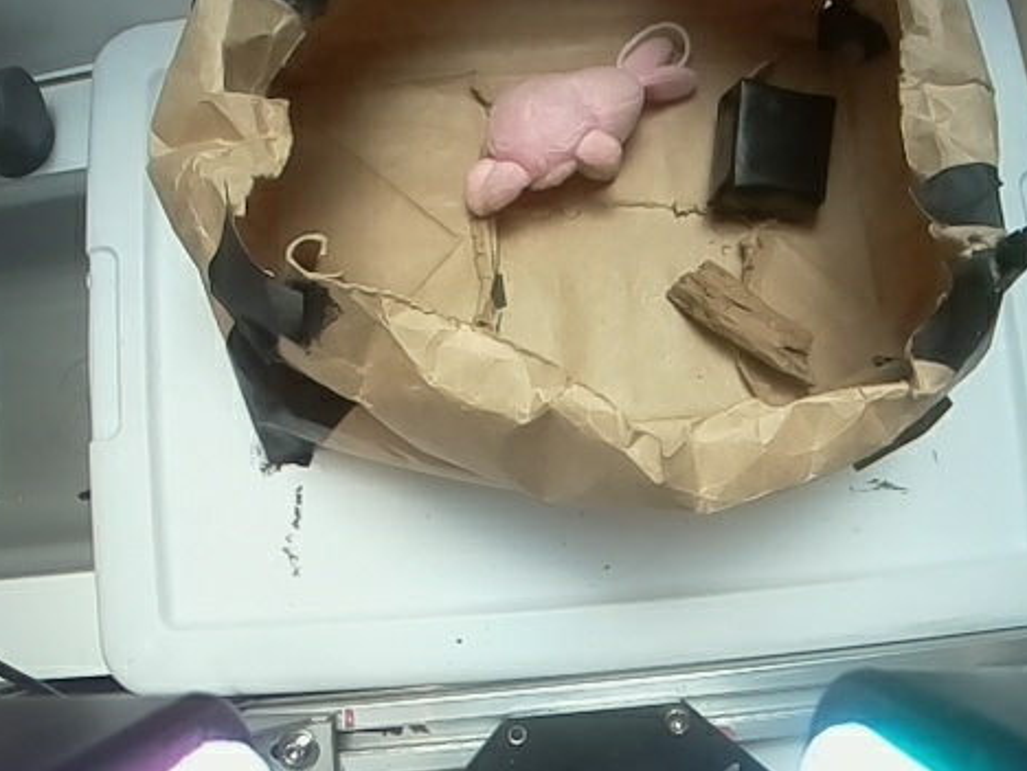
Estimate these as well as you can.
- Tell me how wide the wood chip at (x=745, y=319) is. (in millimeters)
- About 22 mm
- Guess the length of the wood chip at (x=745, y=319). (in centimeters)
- About 6.4 cm
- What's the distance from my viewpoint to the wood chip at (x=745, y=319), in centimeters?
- About 28.4 cm
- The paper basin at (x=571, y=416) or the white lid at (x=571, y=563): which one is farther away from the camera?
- The white lid
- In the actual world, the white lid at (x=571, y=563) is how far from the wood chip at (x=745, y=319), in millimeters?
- About 119 mm
